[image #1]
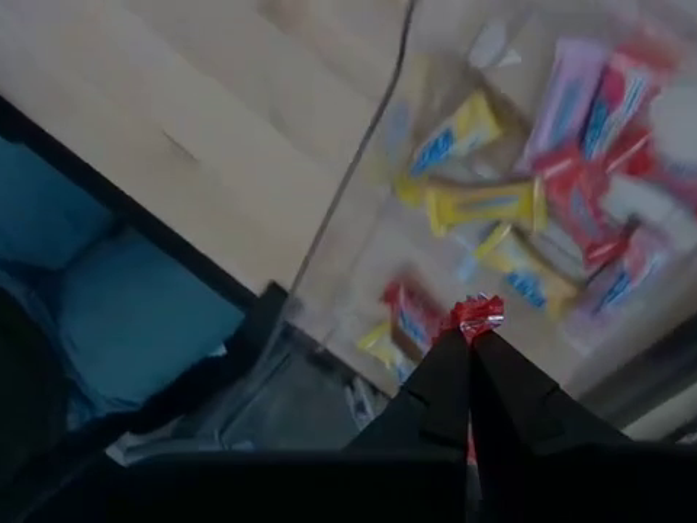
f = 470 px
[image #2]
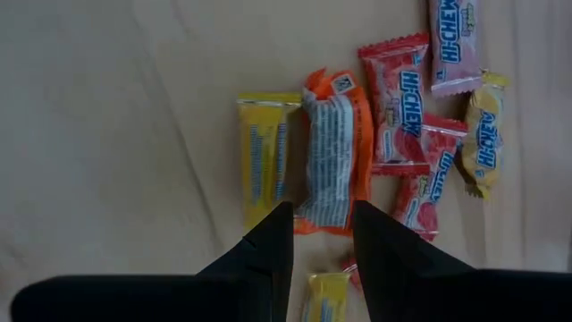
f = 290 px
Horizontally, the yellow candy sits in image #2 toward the right.
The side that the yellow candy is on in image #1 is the right.
